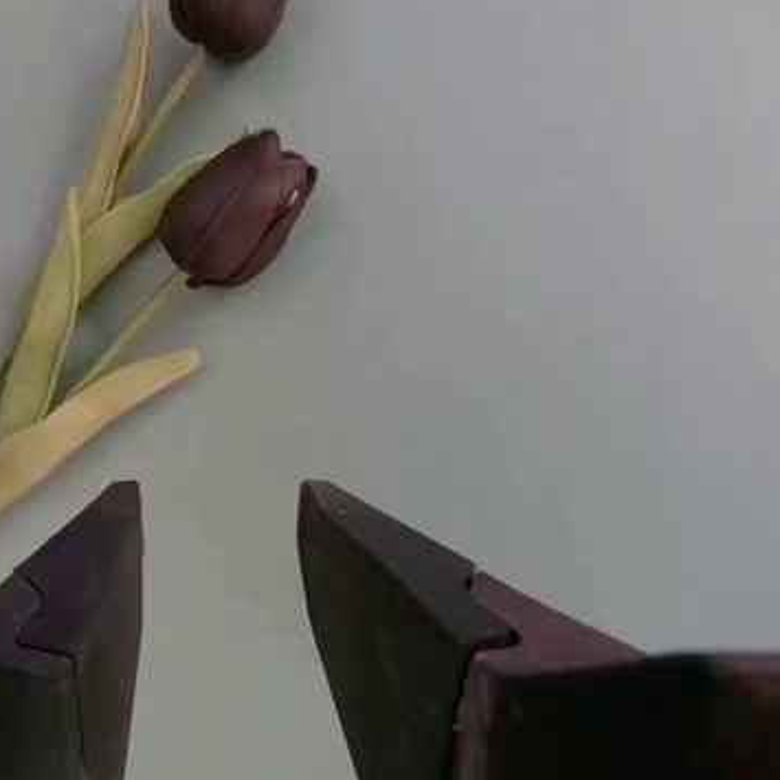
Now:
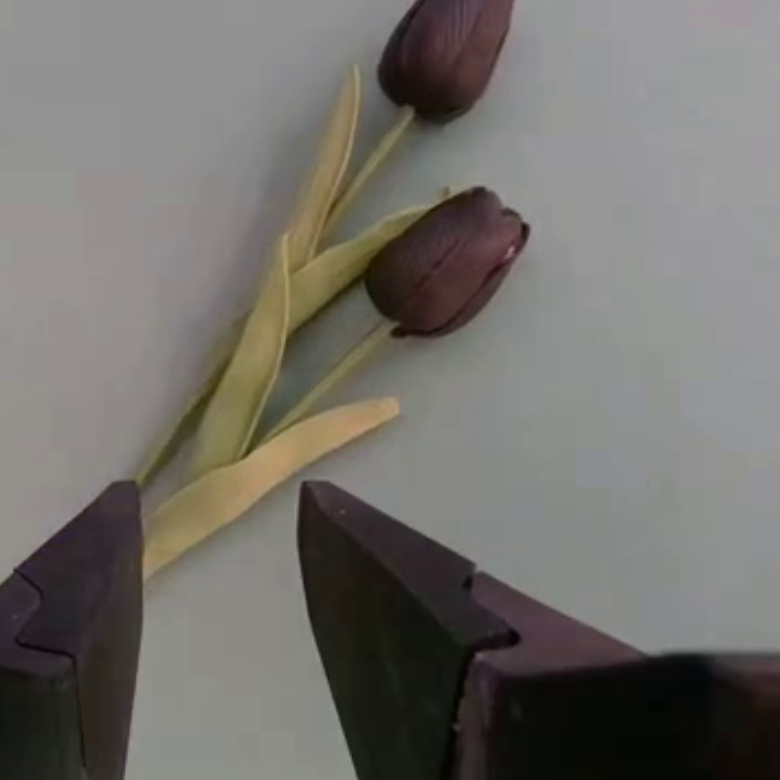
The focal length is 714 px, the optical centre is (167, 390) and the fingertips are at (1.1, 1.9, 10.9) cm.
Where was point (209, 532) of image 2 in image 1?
[19, 493]
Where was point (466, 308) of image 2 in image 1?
[256, 256]
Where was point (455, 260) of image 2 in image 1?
[233, 208]
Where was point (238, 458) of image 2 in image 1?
[40, 417]
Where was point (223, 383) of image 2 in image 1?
[20, 345]
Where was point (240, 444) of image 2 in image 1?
[41, 404]
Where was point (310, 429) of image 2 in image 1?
[112, 385]
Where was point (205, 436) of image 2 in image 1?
[7, 398]
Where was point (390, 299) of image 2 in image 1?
[178, 251]
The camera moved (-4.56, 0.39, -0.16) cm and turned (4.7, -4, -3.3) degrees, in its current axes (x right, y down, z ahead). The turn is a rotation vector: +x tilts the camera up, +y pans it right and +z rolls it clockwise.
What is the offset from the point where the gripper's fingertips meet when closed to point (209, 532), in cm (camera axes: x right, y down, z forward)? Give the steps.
Match in image 1: (19, 493)
Lens distortion: small
Without the rotation = (19, 493) rotated by (-4.7, 4, 3.3) degrees = (61, 545)
Disparity in x = 61 - 209 = -148 px
Pixels from centre = 61 - 167 = -106 px
Depth = (focal length · move right - pixels from centre · move ahead) / disparity = (714 · (-4.56) - (-106) · (-0.16)) / (-148) = (-3255.84 - 16.96) / (-148) = -3272.8 / (-148) = 22.1 cm
Right of the camera = (x - centre x) · depth / focal length = (209 - 167) · 22.1 / 714 = 1.3 cm
Down from the camera = (y - centre y) · depth / focal length = (532 - 390) · 22.1 / 714 = 4.4 cm
From the fingertips = (right, down, depth) - fingertips = (1.3, 4.4, 22.1) - (1.1, 1.9, 10.9) = (0.2, 2.5, 11.2) cm
Between the fingers? no
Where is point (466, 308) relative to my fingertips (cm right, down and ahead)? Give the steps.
Match in image 1: (256, 256)
Lens distortion: small
Without the rotation = (256, 256) rotated by (-4.7, 4, 3.3) degrees = (312, 321)
Disparity in x = 312 - 466 = -154 px
Pixels from centre = 312 - 167 = 145 px
Depth = (focal length · move right - pixels from centre · move ahead) / disparity = (714 · (-4.56) - 145 · (-0.16)) / (-154) = (-3255.84 - (-23.2)) / (-154) = -3232.64 / (-154) = 21.0 cm
Right of the camera = (x - centre x) · depth / focal length = (466 - 167) · 21.0 / 714 = 8.8 cm
Down from the camera = (y - centre y) · depth / focal length = (308 - 390) · 21.0 / 714 = -2.4 cm
From the fingertips = (right, down, depth) - fingertips = (8.8, -2.4, 21.0) - (1.1, 1.9, 10.9) = (7.7, -4.3, 10.1) cm
Between the fingers? no
